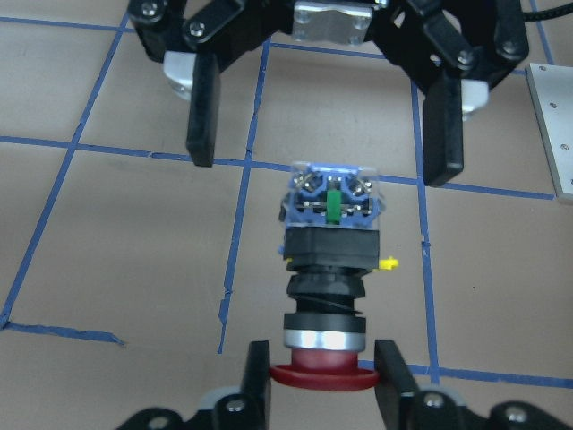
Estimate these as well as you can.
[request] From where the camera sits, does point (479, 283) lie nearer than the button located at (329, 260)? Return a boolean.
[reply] False
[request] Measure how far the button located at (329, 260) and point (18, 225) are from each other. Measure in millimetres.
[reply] 509 millimetres.
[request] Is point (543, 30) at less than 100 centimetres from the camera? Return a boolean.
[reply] True
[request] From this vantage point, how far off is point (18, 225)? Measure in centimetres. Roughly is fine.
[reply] 51 centimetres.
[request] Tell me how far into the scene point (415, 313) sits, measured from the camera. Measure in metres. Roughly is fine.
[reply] 0.49 metres.
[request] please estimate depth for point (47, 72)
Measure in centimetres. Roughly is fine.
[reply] 63 centimetres.
